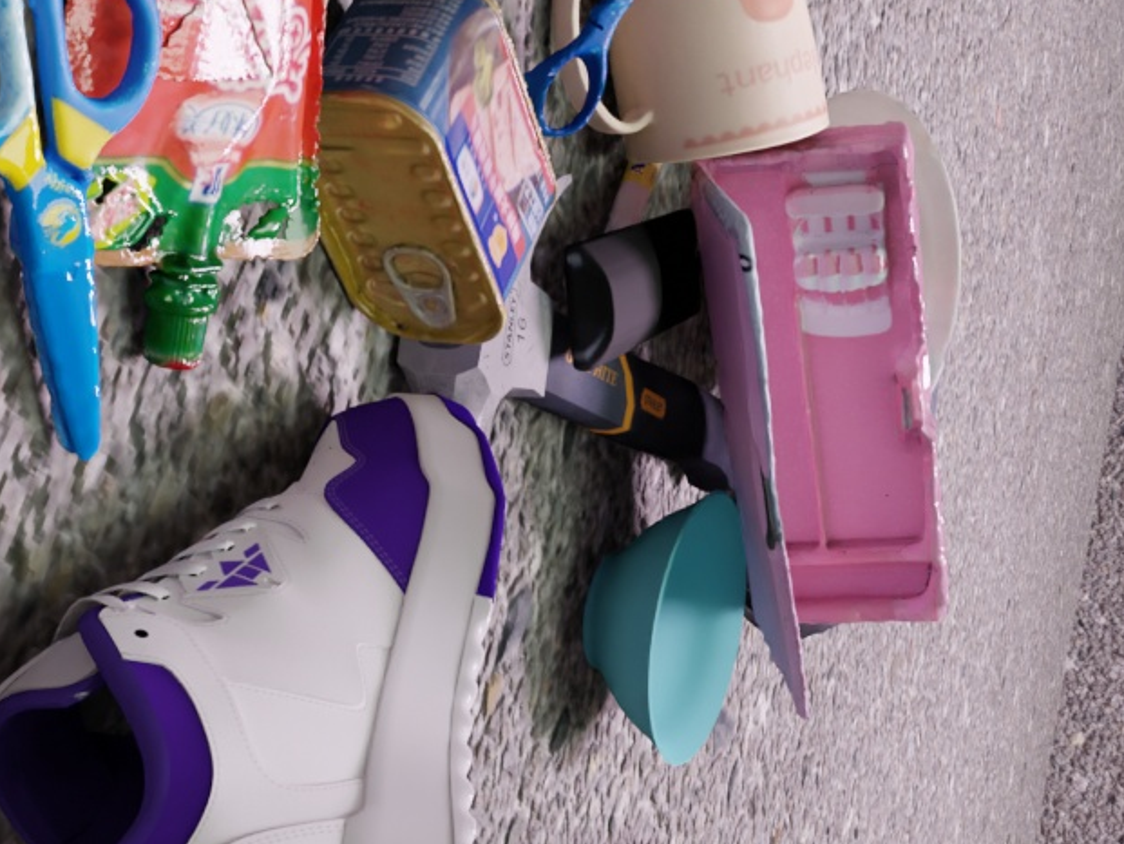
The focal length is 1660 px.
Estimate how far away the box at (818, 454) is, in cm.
69.3
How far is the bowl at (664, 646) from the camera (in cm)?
74.0
